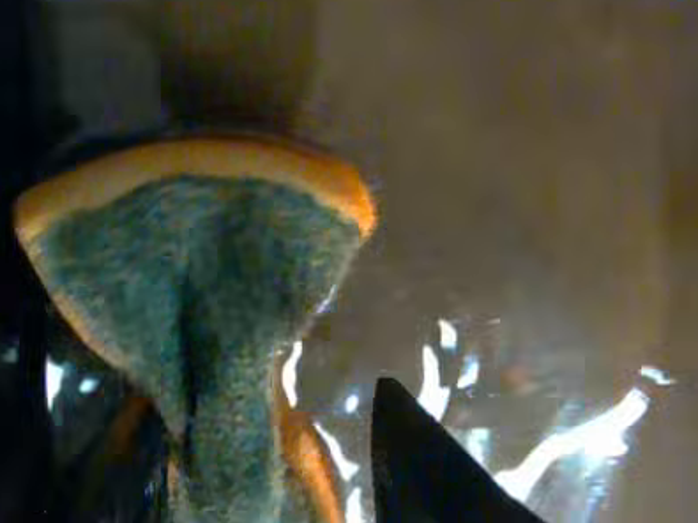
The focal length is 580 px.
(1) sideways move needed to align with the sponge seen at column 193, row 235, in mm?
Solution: For the sponge seen at column 193, row 235: 12mm left.
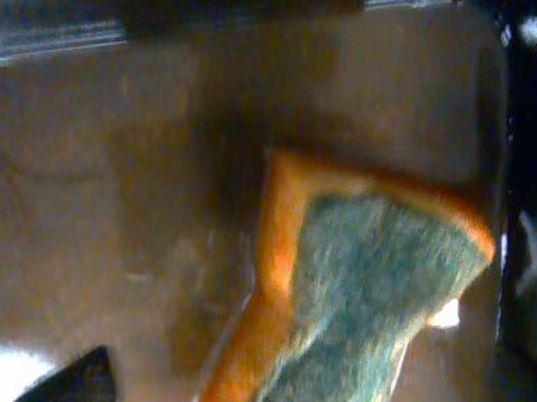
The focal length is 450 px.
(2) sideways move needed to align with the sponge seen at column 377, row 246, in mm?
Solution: For the sponge seen at column 377, row 246: 15mm right.
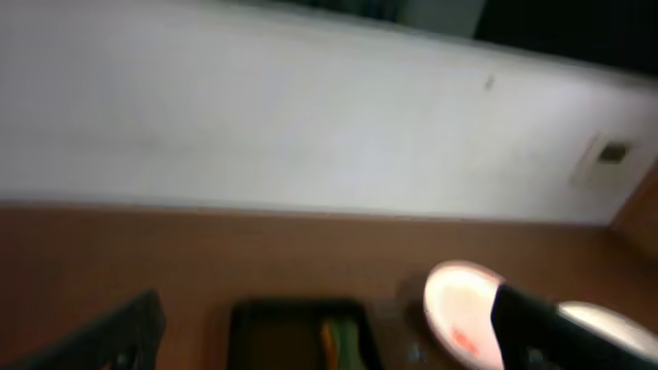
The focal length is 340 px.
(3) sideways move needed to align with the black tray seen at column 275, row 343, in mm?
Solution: For the black tray seen at column 275, row 343: 75mm left.
